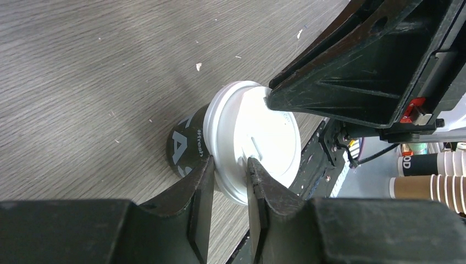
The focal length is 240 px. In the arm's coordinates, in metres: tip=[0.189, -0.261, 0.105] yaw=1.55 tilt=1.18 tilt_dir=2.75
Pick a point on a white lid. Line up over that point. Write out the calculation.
White lid: at (249, 130)
Where the gripper would land: (228, 161)
Gap right in the picture ≈ 0.013 m
Gap up in the picture ≈ 0.020 m
Picture right, in the arm's axes = (cos(yaw), sin(yaw)) = (cos(1.55), sin(1.55)) = (0.021, 1.000)
Picture up, in the arm's axes = (-sin(yaw), cos(yaw)) = (-1.000, 0.021)
Move = gap right * picture right + gap up * picture up = 0.013 * (0.021, 1.000) + 0.020 * (-1.000, 0.021) = (-0.020, 0.013) m
Goal = tip + move = (0.189, -0.261) + (-0.020, 0.013) = (0.169, -0.248) m
Length of the move = sqrt((-0.020)^2 + 0.013^2) = 0.024 m
Lined up before the move (within 0.02 m)? 0.024 >= 0.02, so no
